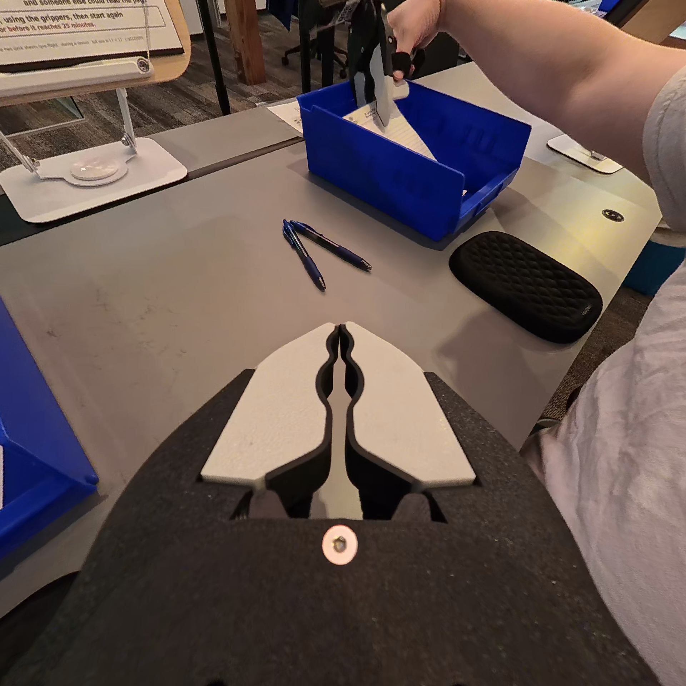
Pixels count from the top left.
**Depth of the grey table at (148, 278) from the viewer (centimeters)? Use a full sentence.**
The distance from the camera to the grey table at (148, 278) comes out to 34.3 cm.

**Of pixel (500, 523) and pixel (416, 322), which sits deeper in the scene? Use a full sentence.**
Comparing pixel (500, 523) with pixel (416, 322), the object at greater depth is pixel (416, 322).

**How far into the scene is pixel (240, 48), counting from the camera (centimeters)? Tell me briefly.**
Pixel (240, 48) lies at roughly 233.5 cm from the camera.

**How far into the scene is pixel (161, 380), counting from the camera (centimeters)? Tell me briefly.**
Pixel (161, 380) is at a depth of 27.6 cm.

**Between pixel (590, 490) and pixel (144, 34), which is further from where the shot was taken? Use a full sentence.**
Of pixel (144, 34) and pixel (590, 490), the more remote from the camera is pixel (144, 34).

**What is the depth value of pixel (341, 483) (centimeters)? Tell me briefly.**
Pixel (341, 483) has a depth from the camera of 24.0 cm.

